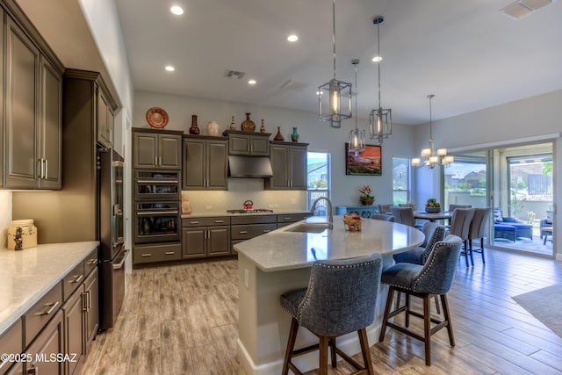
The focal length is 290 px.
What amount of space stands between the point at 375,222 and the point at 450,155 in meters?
4.89

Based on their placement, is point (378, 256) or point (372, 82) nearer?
point (378, 256)

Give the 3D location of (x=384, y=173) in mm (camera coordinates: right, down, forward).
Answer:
(2807, -382, 7816)

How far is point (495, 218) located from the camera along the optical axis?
655 cm

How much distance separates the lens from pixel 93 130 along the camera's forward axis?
255 centimetres

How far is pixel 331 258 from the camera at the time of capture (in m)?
1.84

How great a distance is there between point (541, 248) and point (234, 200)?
6336mm

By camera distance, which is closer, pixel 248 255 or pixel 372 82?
pixel 248 255

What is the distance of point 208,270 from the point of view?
15.7 ft

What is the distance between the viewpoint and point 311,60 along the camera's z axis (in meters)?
4.06

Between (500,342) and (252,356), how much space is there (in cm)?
219

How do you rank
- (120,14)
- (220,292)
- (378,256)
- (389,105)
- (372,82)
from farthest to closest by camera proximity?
(389,105), (372,82), (220,292), (120,14), (378,256)

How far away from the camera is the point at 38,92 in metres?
2.06

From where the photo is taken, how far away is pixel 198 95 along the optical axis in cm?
560

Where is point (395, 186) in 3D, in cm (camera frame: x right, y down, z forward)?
(322, -2, 807)

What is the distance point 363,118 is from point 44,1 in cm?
679

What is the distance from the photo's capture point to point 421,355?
7.70ft

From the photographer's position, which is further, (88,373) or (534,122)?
(534,122)

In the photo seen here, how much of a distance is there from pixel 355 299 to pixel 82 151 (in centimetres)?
253

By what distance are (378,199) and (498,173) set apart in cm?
268

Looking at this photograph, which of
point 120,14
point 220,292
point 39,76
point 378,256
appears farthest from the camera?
point 220,292

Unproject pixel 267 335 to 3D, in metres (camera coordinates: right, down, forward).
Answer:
(-0.09, 1.02, 2.00)

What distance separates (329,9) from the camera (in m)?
2.91
